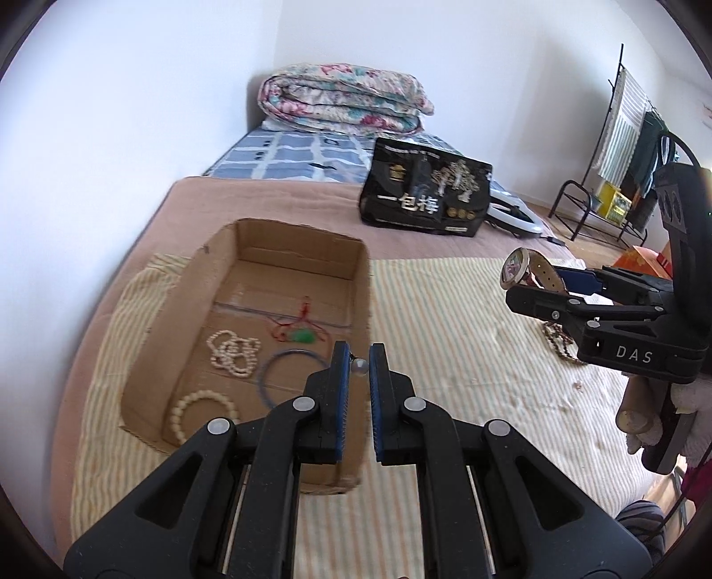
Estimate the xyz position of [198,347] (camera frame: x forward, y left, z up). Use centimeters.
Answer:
(23.4, 15.7, -6.5)

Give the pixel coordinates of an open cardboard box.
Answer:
(361,276)

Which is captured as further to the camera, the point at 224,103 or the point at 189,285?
the point at 224,103

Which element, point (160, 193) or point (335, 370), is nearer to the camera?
point (335, 370)

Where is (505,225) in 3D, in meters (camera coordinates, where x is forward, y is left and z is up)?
(0.545, -0.334, 0.126)

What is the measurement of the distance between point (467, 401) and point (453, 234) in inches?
13.52

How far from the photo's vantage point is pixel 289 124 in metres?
0.977

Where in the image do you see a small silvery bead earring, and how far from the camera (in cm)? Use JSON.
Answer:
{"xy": [359, 365], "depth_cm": 15.1}

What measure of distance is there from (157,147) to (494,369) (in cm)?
64.0

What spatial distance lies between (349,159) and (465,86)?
1229 mm

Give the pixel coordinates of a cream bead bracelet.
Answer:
[200, 412]

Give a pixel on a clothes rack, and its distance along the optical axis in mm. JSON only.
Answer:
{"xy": [587, 211], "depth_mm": 1380}

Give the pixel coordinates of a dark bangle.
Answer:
[289,370]

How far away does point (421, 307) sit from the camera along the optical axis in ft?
1.108

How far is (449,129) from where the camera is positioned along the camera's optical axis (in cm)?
151.1

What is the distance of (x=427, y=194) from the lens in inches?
17.80

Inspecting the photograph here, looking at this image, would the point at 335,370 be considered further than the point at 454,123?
No

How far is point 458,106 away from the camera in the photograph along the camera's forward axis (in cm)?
140.2

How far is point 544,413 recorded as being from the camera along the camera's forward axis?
0.782 ft

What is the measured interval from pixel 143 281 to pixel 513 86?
6.984ft

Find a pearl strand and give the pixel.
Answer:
[234,350]

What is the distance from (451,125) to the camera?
1490 millimetres

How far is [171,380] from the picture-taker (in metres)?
0.191
